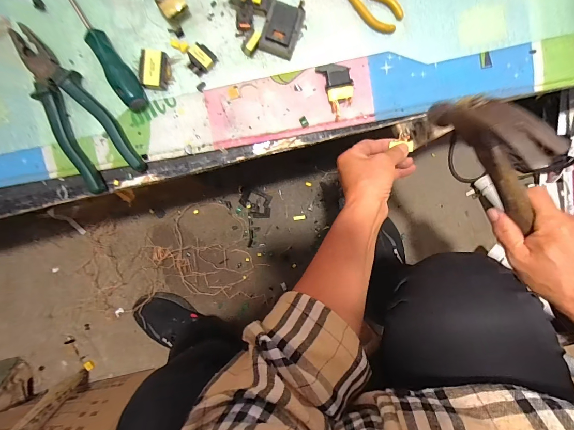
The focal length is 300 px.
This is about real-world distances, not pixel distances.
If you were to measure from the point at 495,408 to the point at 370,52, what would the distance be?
1.220 ft

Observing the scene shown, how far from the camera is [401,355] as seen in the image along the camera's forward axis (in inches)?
12.43

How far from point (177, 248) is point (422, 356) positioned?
525 mm

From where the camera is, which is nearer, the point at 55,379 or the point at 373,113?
the point at 373,113

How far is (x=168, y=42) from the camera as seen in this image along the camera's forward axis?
35.4 centimetres

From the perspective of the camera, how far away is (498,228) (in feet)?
1.050

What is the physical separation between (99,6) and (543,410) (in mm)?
561

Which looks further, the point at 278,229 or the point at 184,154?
the point at 278,229

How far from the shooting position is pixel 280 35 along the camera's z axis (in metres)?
0.339

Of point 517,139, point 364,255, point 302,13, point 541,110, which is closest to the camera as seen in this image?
point 517,139

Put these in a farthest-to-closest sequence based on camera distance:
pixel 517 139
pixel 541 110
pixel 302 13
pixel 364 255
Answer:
pixel 541 110
pixel 302 13
pixel 364 255
pixel 517 139

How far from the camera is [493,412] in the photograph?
0.205 m

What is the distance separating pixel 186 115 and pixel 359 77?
0.716 ft

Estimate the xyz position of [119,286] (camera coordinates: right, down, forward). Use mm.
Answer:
(-375, 160, 653)

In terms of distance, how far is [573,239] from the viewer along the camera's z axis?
0.279 metres

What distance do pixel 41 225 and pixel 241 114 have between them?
57.8 cm

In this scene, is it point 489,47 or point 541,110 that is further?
point 541,110

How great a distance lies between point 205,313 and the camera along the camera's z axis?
0.670 metres

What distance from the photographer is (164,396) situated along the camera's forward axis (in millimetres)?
293

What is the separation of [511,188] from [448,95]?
0.483ft

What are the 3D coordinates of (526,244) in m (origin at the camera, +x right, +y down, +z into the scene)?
(0.243, 0.031, 0.304)

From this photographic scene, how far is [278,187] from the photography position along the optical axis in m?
0.666

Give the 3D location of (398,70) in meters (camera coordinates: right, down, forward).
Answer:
(0.137, -0.179, 0.366)
